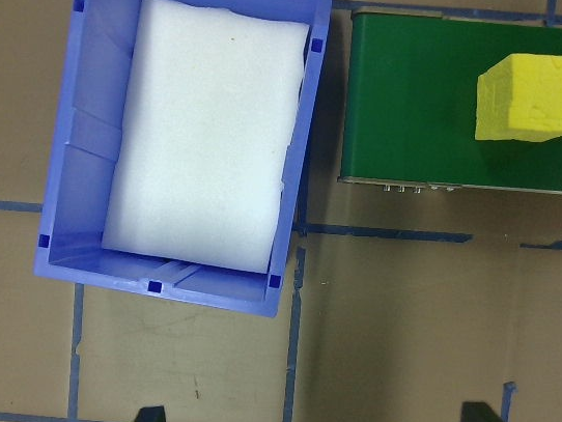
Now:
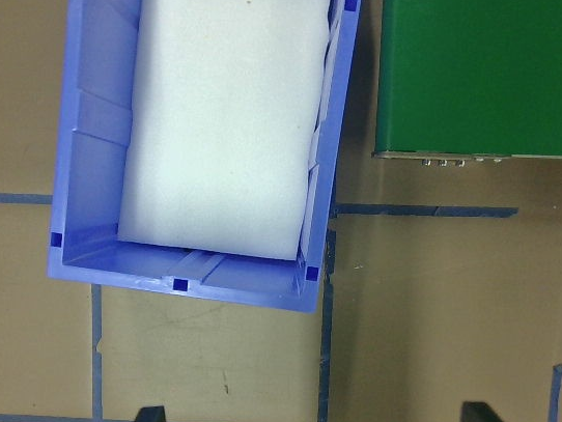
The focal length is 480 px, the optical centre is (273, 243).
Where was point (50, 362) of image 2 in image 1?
[30, 362]
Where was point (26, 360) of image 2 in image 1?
[8, 359]
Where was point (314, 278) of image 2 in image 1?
[277, 285]
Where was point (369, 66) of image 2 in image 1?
[340, 101]
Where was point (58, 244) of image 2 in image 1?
[45, 245]
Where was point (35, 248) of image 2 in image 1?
[24, 253]
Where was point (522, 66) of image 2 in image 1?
[471, 107]
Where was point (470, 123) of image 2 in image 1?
[424, 155]
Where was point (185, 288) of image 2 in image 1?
[158, 290]
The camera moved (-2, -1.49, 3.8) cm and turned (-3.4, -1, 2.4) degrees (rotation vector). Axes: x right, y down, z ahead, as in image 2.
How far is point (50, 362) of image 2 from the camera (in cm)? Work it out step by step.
Same point in image 1: (30, 362)
Lens distortion: small
With the camera's turn undone = (30, 362) rotated by (3.4, 1, -2.4) degrees = (48, 341)
Disparity in y = 341 − 362 = -21 px
Pixels from centre = 341 − 243 = 98 px
Depth = (focal length × move down − pixels from centre × move ahead) / disparity = (480 × (-1.49) − 98 × 3.8) / (-21) = (-715.2 − 372.4) / (-21) = -1087.6 / (-21) = 51.8 cm
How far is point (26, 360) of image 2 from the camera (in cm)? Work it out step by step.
Same point in image 1: (8, 359)
Lens distortion: small
With the camera's turn undone = (8, 359) rotated by (3.4, 1, -2.4) degrees = (27, 339)
Disparity in y = 339 − 360 = -21 px
Pixels from centre = 339 − 243 = 96 px
Depth = (focal length × move down − pixels from centre × move ahead) / disparity = (480 × (-1.49) − 96 × 3.8) / (-21) = (-715.2 − 364.8) / (-21) = -1080 / (-21) = 51.4 cm
